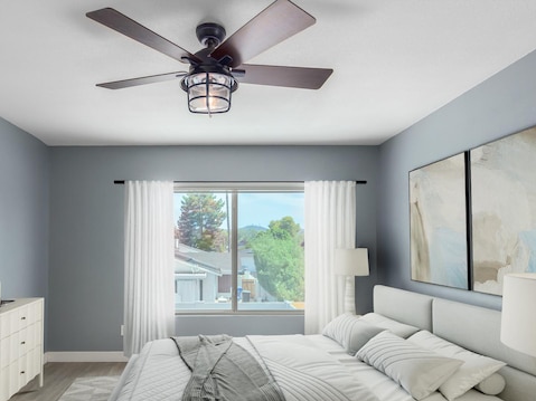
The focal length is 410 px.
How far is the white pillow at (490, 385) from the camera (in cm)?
239.5
